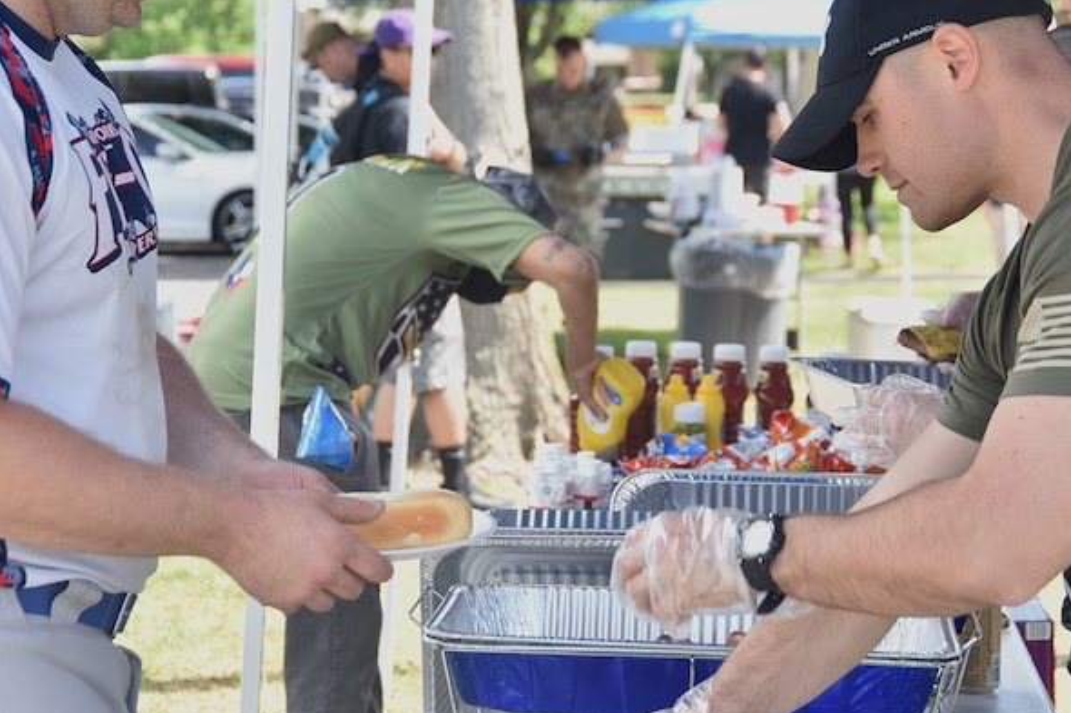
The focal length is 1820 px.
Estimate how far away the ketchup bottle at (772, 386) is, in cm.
426.6
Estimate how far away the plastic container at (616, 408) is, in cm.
405.5
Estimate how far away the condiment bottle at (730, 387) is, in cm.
423.4
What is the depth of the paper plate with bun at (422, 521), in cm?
207.4
